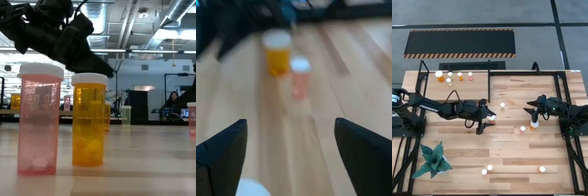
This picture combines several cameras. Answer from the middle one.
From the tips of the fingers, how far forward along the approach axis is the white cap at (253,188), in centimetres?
1.4 cm

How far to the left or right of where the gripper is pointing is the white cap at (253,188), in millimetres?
left by 26 mm

